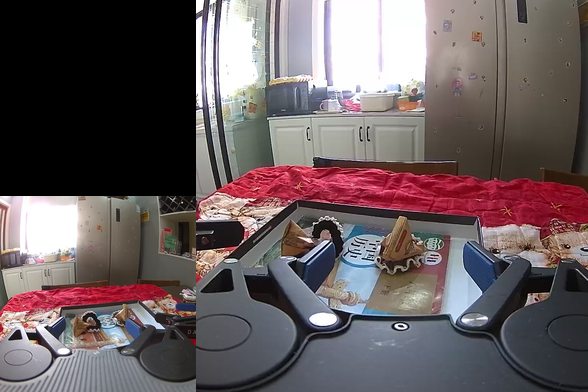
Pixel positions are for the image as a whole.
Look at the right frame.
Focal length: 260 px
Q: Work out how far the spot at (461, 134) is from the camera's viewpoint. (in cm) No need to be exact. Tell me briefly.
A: The camera sees the spot at (461, 134) at a depth of 136 centimetres.
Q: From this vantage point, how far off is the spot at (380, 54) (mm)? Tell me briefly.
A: The spot at (380, 54) has a depth from the camera of 2013 millimetres.
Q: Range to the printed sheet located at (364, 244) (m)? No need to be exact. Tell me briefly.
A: In camera coordinates, the printed sheet located at (364, 244) has a depth of 0.38 metres.
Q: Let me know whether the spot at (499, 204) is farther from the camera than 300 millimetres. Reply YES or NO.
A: YES.
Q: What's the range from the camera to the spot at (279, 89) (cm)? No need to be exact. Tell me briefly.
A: The spot at (279, 89) appears at a camera distance of 189 centimetres.
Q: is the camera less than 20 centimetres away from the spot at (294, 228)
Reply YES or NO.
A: NO.
